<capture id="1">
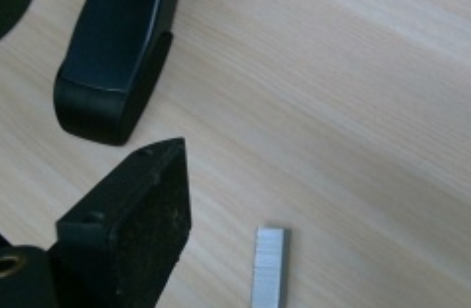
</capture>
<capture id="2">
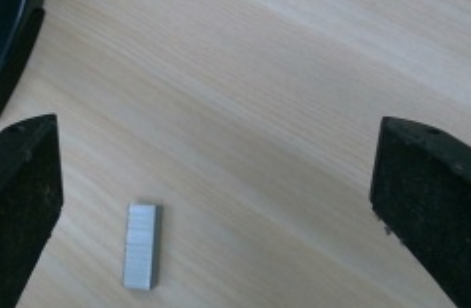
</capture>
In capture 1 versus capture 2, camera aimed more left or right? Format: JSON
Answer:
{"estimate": "left"}
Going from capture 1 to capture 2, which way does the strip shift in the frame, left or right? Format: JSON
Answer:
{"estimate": "left"}
